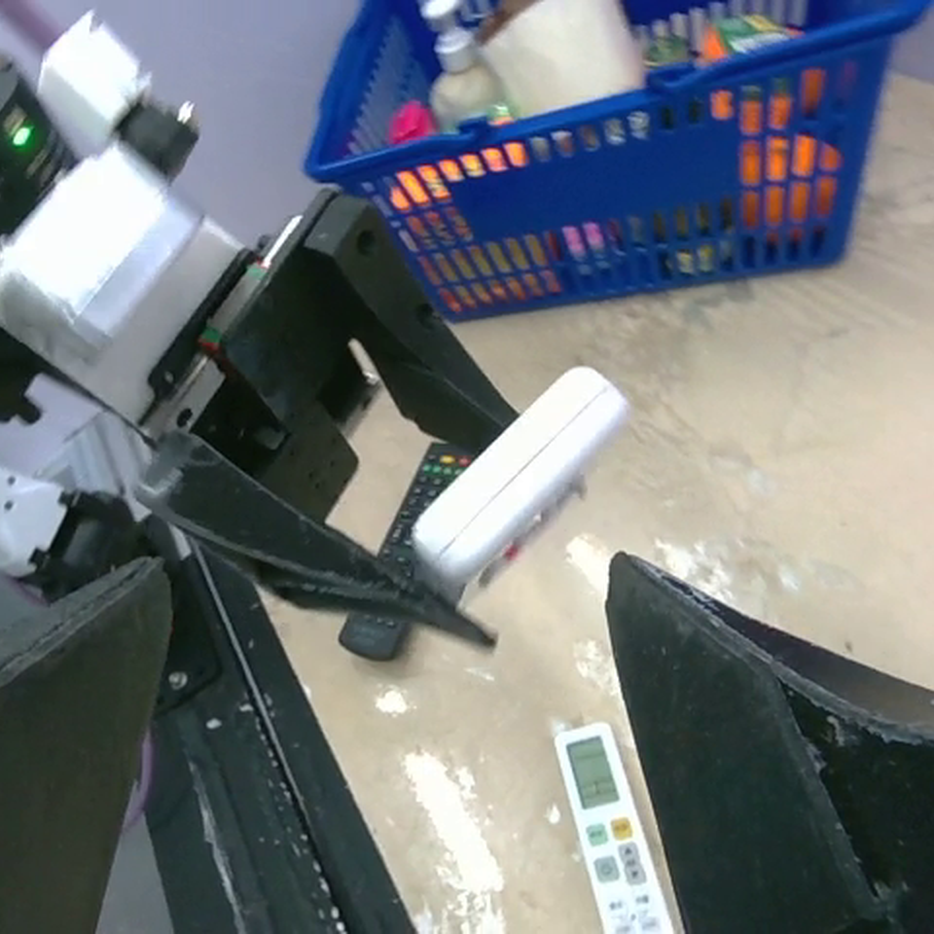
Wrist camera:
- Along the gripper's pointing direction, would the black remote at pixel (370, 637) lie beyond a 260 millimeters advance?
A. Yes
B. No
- B.
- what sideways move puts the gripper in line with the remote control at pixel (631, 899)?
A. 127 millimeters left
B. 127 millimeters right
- B.
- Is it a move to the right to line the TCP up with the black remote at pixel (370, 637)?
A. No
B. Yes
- A.
